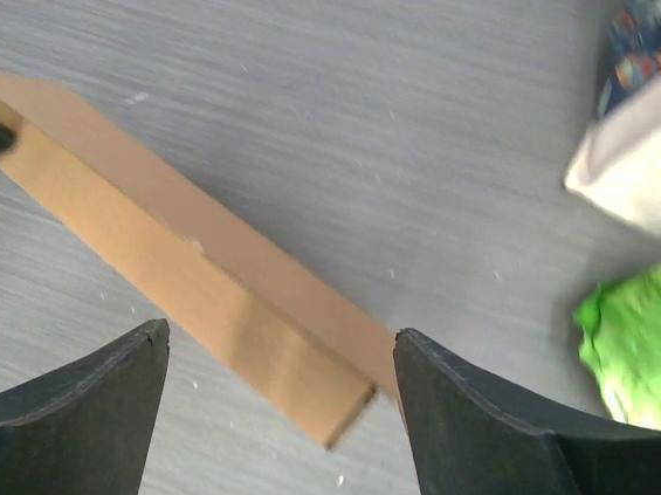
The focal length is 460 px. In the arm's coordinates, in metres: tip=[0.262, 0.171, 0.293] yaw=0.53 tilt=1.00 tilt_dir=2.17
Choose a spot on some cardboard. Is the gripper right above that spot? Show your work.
Cardboard: pixel (295, 339)
Spot straight below the gripper: (298, 336)
Error right in the image ~ -0.002 m
Error up in the image ~ -0.002 m
Image right, in the arm's axes = (cos(yaw), sin(yaw)) = (cos(0.53), sin(0.53)) = (0.863, 0.506)
Image up, in the arm's axes = (-sin(yaw), cos(yaw)) = (-0.506, 0.863)
Move = error right * image right + error up * image up = -0.002 * (0.863, 0.506) + (-0.002) * (-0.506, 0.863) = (-0.001, -0.003) m
Goal = tip + move = (0.262, 0.171) + (-0.001, -0.003) = (0.261, 0.168) m
Distance to move = sqrt((-0.001)**2 + (-0.003)**2) = 0.003 m
Lined up (within 0.02 m)? 0.003 < 0.02, so yes
